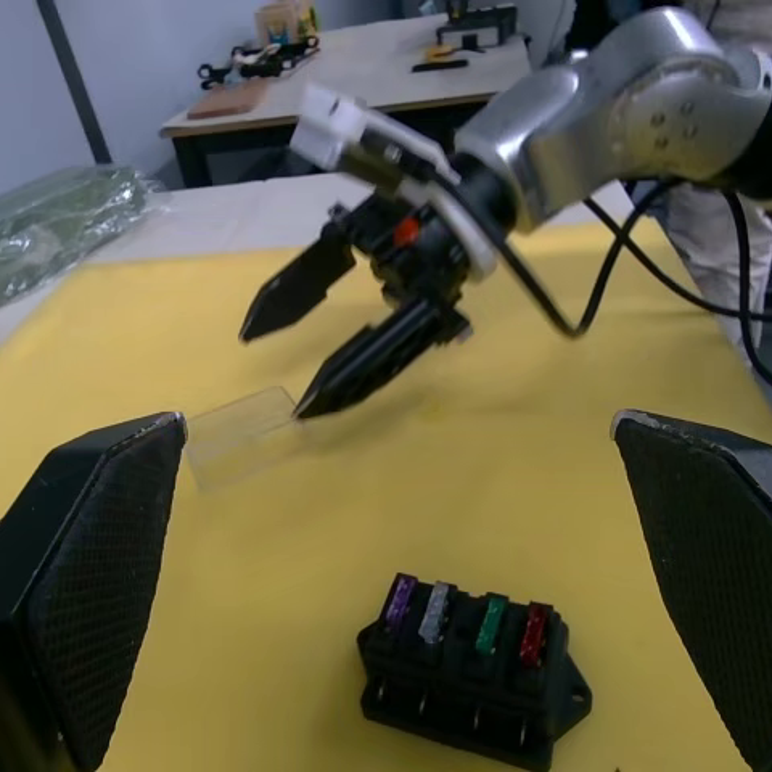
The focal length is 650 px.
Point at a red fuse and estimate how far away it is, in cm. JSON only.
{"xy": [531, 644], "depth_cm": 19.8}
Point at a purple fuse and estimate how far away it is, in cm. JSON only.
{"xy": [402, 586], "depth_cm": 22.2}
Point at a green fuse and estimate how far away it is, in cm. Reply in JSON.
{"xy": [496, 603], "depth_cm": 21.0}
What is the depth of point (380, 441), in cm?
32.5
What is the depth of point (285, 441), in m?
0.337
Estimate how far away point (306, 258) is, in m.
0.340
